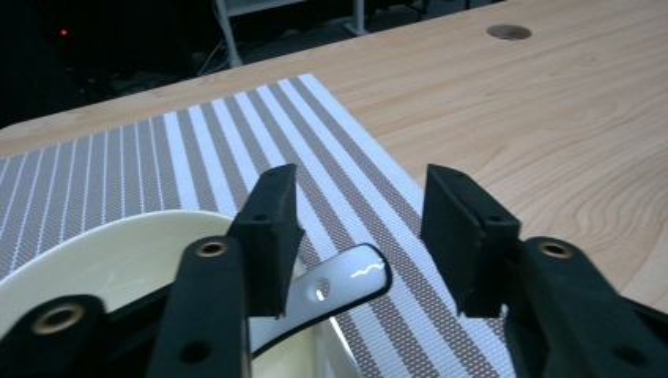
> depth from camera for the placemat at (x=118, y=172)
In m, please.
0.270m
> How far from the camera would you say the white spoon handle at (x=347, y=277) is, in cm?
9.9cm
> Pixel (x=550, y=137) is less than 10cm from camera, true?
No
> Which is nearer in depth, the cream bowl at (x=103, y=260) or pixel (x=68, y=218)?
The cream bowl at (x=103, y=260)
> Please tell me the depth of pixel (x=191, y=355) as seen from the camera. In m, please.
0.050m
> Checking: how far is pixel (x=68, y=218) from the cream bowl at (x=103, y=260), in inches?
5.4in
